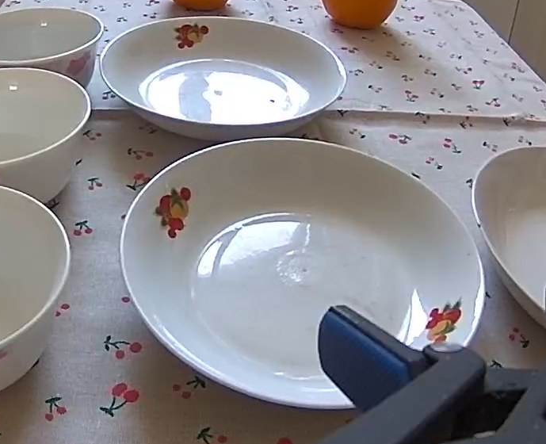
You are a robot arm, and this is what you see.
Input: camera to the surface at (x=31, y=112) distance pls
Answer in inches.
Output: Depth: 13.5 inches.
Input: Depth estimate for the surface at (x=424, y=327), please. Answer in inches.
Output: Roughly 11.2 inches.
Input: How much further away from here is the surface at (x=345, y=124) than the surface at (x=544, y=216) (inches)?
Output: Roughly 2.6 inches farther from the camera.
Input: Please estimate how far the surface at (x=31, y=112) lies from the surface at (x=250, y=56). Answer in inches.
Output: Best guess: 8.1 inches.
